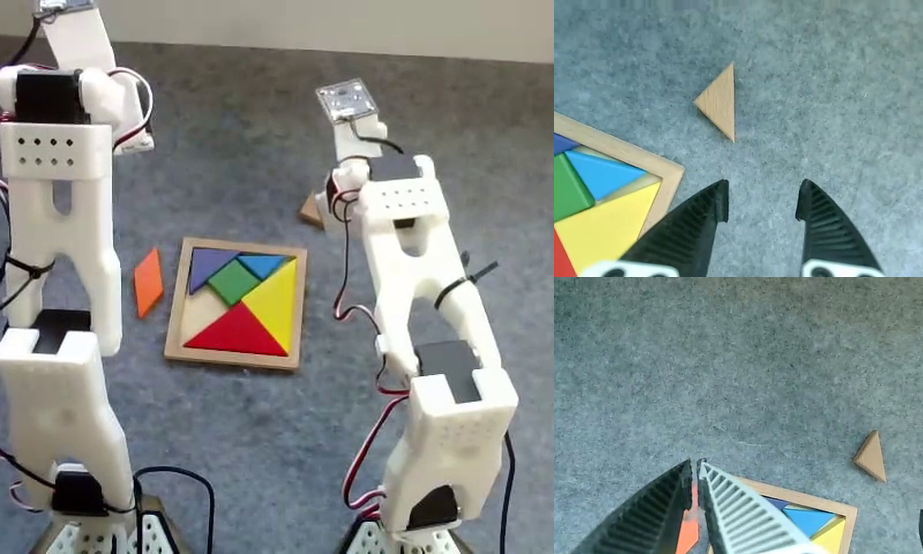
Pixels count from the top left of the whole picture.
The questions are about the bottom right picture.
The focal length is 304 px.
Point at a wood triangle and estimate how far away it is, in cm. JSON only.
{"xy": [871, 457], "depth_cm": 27.5}
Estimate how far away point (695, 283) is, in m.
0.276
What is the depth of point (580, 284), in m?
0.267
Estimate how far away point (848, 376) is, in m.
0.286
